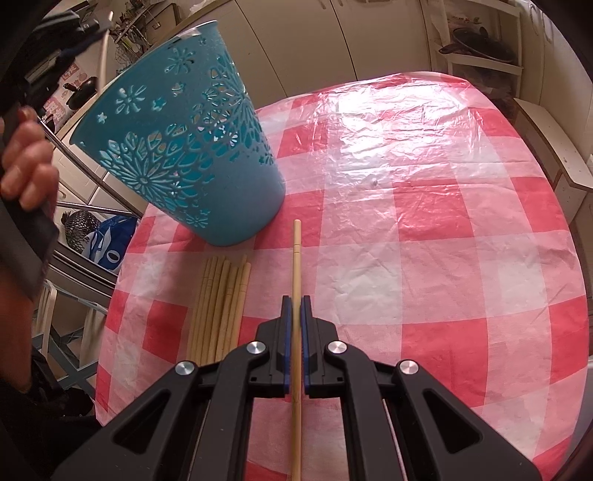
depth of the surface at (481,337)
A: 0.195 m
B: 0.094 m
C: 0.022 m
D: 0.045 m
B: 0.094 m

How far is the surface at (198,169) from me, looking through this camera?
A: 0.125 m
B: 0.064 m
A: 0.125 m

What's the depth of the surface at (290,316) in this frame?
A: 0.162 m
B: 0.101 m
B: 0.101 m

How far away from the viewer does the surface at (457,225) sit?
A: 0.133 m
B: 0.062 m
A: 0.133 m

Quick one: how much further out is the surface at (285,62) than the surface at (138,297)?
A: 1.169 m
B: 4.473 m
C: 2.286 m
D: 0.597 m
D: 0.597 m

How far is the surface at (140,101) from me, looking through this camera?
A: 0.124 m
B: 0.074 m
B: 0.074 m

